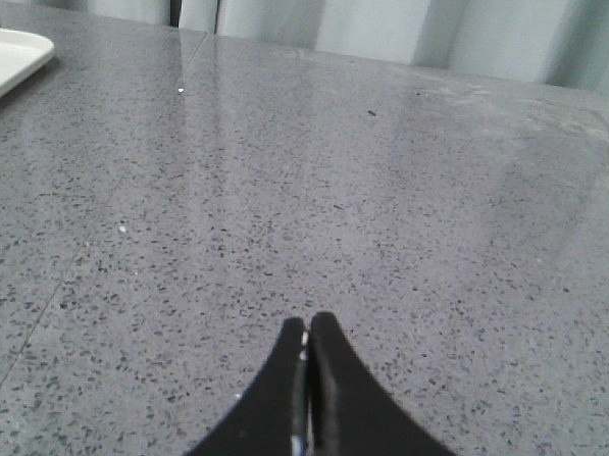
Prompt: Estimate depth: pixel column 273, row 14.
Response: 58.2 cm.

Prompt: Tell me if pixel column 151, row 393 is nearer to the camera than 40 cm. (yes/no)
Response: Yes.

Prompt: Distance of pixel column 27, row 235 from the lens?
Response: 22.6 cm.

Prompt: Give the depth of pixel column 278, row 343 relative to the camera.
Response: 9.8 cm.

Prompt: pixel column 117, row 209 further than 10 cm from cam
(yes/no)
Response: Yes.

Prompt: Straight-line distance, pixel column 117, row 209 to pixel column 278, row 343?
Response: 18.2 cm.

